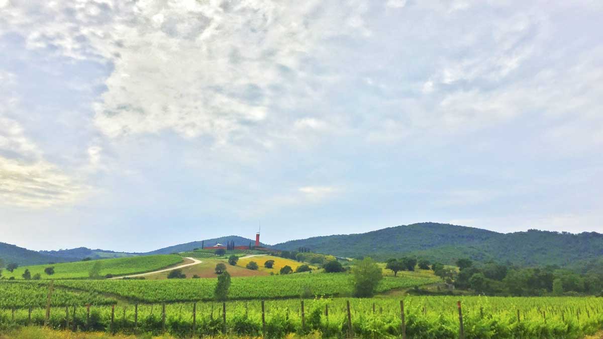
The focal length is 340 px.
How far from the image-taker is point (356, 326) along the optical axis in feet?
68.2

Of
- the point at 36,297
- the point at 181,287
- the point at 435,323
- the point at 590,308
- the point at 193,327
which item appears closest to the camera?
the point at 435,323

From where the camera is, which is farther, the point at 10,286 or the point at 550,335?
the point at 10,286

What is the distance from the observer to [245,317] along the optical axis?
76.2 feet

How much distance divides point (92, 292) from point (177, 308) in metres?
34.4

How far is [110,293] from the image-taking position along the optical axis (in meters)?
67.4

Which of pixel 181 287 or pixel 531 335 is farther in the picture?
pixel 181 287

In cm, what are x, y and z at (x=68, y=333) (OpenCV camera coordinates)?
(-1577, 1109, 2297)

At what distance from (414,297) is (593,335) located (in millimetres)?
42650

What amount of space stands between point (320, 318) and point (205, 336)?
7.87 meters

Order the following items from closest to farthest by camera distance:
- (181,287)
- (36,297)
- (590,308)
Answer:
(590,308) < (36,297) < (181,287)

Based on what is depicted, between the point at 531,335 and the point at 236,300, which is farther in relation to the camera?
the point at 236,300

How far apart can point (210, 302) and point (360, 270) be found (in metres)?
32.8

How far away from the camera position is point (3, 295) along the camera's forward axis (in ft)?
198

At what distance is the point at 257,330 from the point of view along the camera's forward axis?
2212cm

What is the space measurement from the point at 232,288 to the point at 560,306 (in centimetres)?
5929

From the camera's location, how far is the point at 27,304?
56281 millimetres

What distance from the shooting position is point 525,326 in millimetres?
23156

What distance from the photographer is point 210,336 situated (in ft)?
72.2

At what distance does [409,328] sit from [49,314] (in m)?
32.4

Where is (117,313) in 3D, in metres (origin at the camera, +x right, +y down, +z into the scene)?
(-15.89, 12.38, 29.33)

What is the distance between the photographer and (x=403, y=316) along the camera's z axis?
57.8ft

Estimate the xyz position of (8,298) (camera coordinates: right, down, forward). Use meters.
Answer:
(-50.61, 22.29, 58.78)
